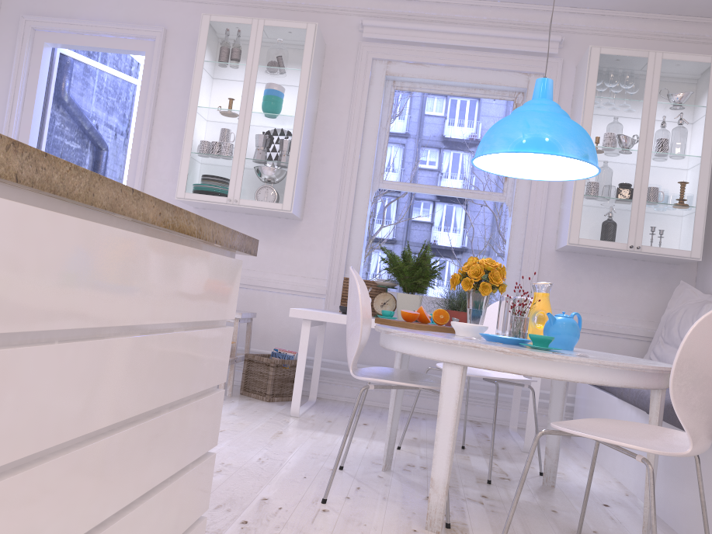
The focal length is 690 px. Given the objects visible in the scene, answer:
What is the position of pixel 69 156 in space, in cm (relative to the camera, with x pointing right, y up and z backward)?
(-239, 92, -571)

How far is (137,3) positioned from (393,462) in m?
4.01

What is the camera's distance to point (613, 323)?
472 cm

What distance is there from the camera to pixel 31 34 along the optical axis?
17.4 feet

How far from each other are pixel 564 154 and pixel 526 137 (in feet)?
0.55

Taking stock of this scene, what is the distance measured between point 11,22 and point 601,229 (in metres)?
4.65

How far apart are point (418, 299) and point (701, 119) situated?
2128 mm

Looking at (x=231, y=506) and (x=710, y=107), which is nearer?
(x=231, y=506)

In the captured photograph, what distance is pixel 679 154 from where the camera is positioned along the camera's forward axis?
438cm

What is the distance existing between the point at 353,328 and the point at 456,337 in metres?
0.37

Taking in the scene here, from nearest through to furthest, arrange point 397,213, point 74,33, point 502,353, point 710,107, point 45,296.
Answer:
point 45,296 → point 502,353 → point 710,107 → point 74,33 → point 397,213

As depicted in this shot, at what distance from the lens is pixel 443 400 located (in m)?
2.28

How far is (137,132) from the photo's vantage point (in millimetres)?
5204

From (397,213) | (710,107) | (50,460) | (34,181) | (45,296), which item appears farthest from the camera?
(397,213)

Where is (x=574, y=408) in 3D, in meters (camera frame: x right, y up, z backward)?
(1.42, -0.92, -4.51)

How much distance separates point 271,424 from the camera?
3.65 meters

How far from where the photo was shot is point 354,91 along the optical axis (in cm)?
499

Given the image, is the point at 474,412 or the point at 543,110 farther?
the point at 474,412

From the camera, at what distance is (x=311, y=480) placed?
268cm

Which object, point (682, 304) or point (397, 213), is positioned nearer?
point (682, 304)

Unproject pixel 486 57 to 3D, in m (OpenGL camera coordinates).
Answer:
(0.93, 1.49, -4.92)

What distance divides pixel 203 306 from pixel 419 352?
1086 mm

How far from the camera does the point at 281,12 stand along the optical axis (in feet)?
16.7
